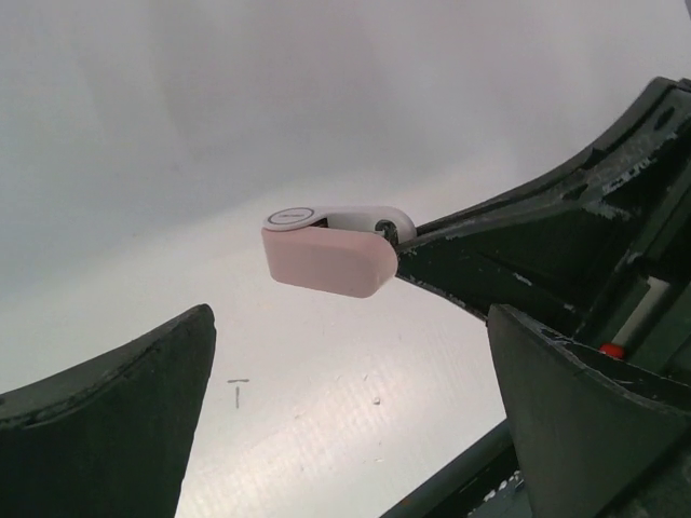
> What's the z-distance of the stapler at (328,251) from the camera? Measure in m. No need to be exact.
0.18 m
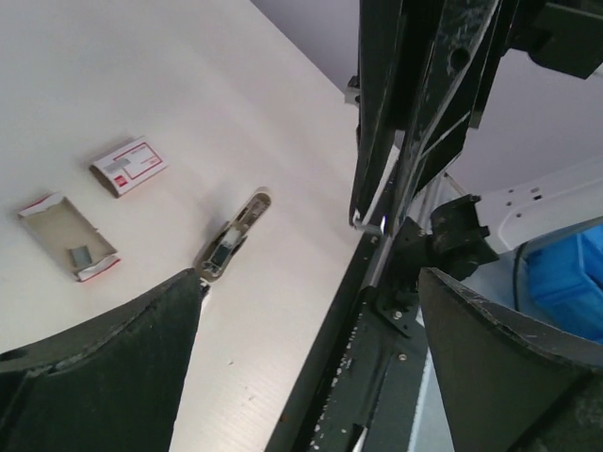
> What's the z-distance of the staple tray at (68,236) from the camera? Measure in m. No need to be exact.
0.35 m
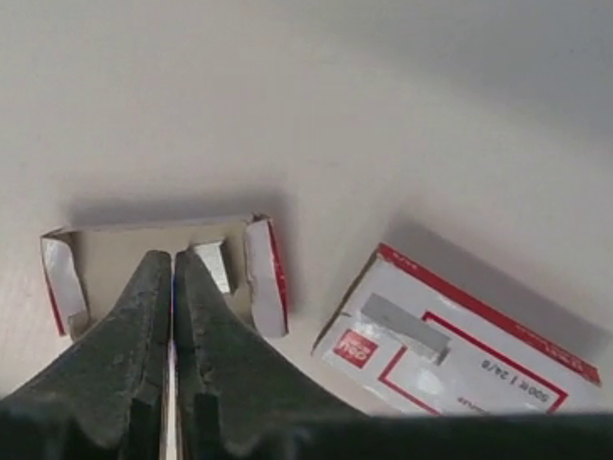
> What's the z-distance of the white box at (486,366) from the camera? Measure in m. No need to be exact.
0.21 m
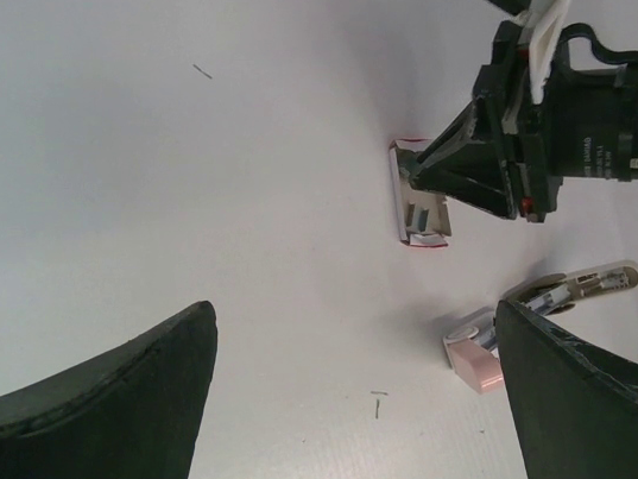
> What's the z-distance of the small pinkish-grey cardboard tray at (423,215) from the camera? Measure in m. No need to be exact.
0.37 m
